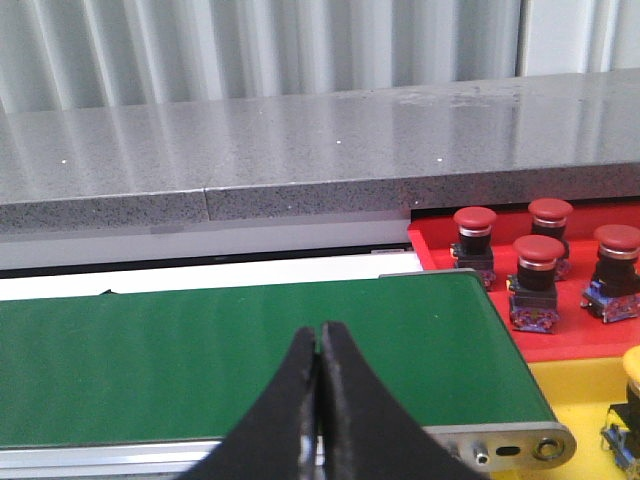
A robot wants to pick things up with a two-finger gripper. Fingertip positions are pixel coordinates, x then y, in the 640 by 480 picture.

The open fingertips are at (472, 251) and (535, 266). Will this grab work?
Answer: No

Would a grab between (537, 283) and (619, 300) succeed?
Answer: No

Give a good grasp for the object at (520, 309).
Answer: [[497, 272], [575, 282]]

